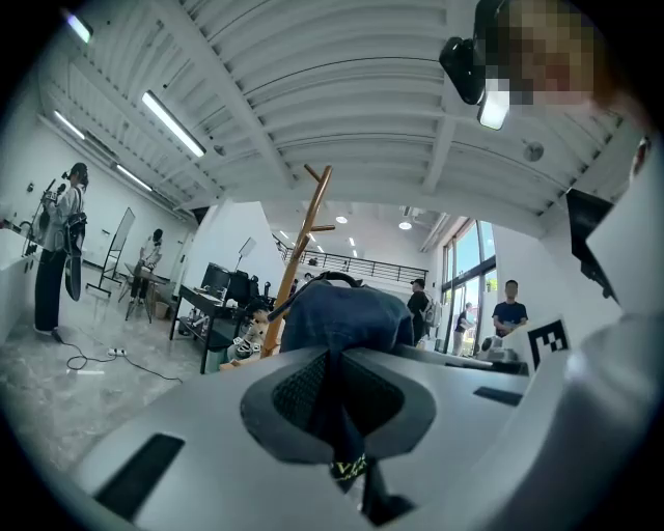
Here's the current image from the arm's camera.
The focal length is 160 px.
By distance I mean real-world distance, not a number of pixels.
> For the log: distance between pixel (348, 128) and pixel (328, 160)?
0.54 m
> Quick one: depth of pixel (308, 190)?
2.20 m
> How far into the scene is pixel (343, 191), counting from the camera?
2.03 m
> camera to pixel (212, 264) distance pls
2.80 m
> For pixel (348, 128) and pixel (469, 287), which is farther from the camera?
pixel (469, 287)
